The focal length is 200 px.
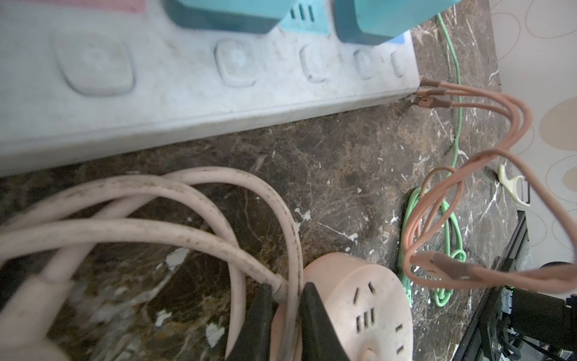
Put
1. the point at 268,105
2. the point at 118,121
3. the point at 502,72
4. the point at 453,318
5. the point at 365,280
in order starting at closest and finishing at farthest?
the point at 118,121, the point at 268,105, the point at 365,280, the point at 453,318, the point at 502,72

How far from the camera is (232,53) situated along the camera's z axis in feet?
0.247

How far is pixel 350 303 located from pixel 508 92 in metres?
0.678

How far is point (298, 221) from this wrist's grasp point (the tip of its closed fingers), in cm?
4.3

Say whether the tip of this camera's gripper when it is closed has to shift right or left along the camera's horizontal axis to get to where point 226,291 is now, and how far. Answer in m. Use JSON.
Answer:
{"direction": "left", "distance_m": 0.028}

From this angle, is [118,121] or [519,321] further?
[519,321]

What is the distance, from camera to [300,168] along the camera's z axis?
130mm

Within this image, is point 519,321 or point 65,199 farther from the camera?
point 519,321

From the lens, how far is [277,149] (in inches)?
4.78

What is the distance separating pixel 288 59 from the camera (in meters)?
0.092

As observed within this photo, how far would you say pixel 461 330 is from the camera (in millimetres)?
257

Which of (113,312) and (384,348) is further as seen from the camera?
(384,348)

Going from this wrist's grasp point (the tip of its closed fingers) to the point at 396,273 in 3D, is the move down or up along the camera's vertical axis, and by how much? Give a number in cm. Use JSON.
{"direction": "down", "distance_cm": 2.7}

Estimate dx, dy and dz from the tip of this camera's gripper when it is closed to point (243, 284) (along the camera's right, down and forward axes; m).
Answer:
(-0.020, -0.004, 0.004)

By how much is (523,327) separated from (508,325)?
18 mm

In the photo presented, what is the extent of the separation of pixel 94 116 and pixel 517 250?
678 millimetres

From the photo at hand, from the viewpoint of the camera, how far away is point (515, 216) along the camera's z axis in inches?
18.07

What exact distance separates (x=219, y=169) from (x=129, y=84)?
44 millimetres

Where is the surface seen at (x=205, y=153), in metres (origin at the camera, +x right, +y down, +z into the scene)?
(-0.039, -0.012, 0.098)

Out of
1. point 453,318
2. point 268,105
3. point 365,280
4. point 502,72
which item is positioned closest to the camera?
point 268,105

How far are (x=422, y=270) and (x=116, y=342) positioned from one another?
0.247 metres

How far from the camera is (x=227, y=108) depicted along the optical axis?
75 mm

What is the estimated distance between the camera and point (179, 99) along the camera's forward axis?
66mm

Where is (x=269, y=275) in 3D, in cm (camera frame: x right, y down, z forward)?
(-0.7, 4.1, 9.4)

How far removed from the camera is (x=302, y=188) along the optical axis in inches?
5.12

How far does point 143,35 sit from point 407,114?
0.225m

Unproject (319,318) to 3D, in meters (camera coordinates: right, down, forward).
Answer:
(0.012, 0.045, 0.071)
